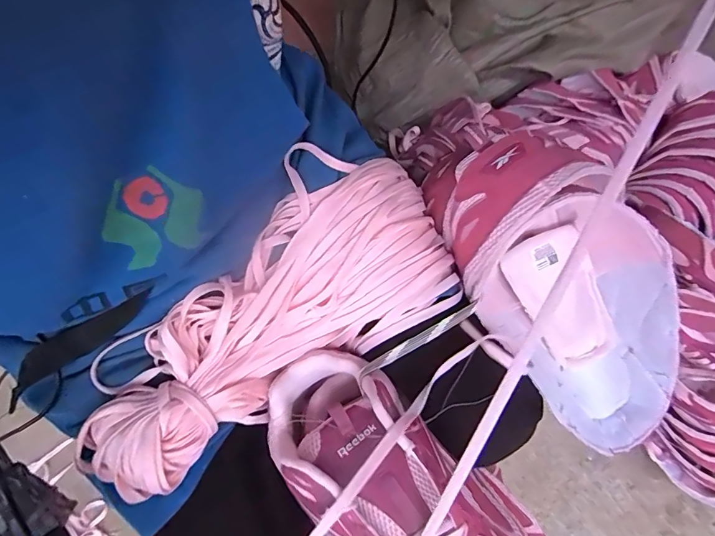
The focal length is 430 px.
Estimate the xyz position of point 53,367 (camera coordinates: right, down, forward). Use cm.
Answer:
(-24.1, 7.9, 33.7)

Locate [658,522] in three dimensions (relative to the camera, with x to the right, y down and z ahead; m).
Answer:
(0.511, 0.433, 0.724)

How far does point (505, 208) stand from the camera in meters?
0.328

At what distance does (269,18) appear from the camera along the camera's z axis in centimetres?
26.4

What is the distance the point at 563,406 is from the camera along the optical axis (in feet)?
1.237

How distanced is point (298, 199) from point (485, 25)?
20.39 inches

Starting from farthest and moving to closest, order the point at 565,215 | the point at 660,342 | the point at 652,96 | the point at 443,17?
the point at 652,96 > the point at 443,17 > the point at 565,215 > the point at 660,342

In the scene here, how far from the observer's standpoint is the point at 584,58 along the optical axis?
641 millimetres

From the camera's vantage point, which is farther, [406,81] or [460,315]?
[406,81]

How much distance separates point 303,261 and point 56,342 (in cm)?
19.6

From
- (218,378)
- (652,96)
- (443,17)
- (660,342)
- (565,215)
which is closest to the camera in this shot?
(218,378)

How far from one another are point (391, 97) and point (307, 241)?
1.413ft

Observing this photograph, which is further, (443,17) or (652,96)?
(652,96)

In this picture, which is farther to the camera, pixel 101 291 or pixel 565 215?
pixel 565 215

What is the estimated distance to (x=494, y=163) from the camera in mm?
344

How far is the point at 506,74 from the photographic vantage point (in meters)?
0.695

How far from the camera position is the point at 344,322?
1.158ft

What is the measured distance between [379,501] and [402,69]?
0.609 m

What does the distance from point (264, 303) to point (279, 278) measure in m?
0.023

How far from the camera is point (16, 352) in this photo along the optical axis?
36.0 centimetres

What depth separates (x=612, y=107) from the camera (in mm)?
669

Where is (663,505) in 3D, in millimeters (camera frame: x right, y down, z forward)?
(520, 406, 725)

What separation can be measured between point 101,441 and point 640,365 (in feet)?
1.479
